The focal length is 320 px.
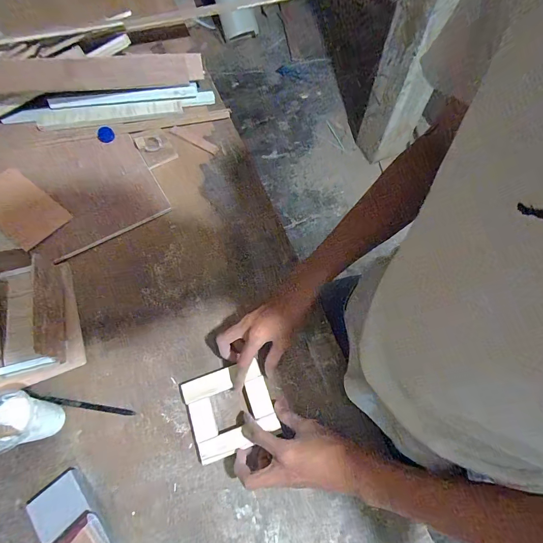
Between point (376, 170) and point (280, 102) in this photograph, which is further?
point (280, 102)

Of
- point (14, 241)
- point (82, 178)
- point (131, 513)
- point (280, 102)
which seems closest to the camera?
point (131, 513)

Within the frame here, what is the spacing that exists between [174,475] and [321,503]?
0.664ft

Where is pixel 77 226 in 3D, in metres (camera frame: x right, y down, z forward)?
(-0.363, -0.084, 0.607)

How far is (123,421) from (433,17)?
4.792 feet

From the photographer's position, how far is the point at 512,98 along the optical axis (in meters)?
0.21

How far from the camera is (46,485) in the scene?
0.44 meters

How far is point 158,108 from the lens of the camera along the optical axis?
2.371 ft

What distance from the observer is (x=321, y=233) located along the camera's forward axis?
1568 mm

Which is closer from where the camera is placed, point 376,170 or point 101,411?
point 101,411

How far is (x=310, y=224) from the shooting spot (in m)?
1.63

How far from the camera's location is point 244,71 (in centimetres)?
208.8

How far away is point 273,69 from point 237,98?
0.34 metres

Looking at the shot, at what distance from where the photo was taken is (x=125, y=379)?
1.642ft

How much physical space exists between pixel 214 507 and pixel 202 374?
17.2 centimetres

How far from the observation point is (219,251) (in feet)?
1.94

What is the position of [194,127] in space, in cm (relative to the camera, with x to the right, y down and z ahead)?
(-16.8, -31.4, 70.8)

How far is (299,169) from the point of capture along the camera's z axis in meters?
1.78

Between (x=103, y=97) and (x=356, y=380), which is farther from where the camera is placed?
(x=103, y=97)

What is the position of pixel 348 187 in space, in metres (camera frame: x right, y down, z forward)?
(0.405, -0.440, 1.708)

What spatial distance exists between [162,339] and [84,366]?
0.12 meters

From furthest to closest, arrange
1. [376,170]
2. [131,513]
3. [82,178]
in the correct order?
[376,170] → [82,178] → [131,513]

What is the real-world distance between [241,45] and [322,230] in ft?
4.85
